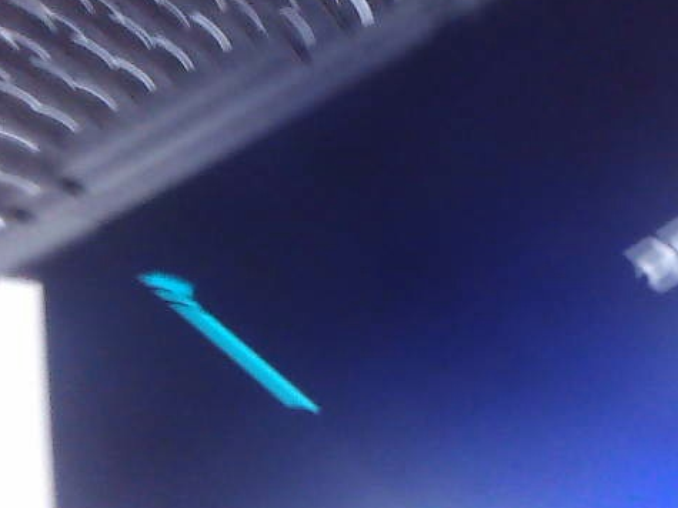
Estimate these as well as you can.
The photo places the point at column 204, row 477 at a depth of 21 cm.
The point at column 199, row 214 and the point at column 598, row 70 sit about 17 cm from each other.
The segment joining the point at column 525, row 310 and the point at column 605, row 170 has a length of 6 cm.
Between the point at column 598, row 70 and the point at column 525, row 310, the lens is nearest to the point at column 525, row 310.
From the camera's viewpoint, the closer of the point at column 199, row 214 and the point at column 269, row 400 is the point at column 269, row 400.
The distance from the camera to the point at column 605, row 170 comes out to 23 cm.
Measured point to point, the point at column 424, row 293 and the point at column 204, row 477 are 10 cm apart.
